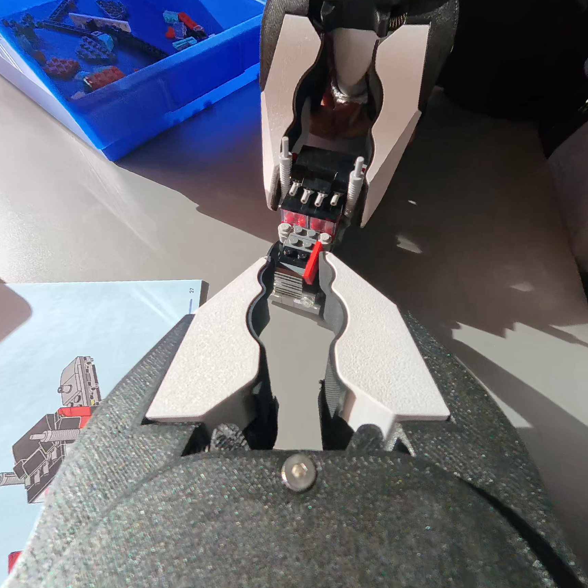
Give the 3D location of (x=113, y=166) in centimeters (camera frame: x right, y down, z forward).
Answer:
(-14.3, -10.2, 21.9)

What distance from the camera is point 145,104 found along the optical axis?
0.632 ft

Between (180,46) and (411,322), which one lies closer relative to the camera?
(411,322)

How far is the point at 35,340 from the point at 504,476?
0.708 ft

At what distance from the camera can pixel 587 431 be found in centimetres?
15.4

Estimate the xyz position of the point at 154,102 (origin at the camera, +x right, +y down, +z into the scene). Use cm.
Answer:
(-10.0, -13.8, 19.6)

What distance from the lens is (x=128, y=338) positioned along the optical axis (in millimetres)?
163

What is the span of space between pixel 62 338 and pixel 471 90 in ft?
1.31

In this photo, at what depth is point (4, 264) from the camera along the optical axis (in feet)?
0.59

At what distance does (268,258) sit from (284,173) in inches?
2.19

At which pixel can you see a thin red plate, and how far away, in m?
(313, 262), 0.143 m

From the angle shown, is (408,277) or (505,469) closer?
(505,469)

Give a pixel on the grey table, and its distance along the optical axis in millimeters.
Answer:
(77, 214), 198 millimeters

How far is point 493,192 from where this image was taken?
0.23 m

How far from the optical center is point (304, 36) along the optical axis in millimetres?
145

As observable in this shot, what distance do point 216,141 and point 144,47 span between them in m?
0.14

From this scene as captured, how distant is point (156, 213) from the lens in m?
0.20

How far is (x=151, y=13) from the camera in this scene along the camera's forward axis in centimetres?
31.3

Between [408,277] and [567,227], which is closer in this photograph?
[408,277]

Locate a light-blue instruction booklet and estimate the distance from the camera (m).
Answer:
(77,342), 0.161 m
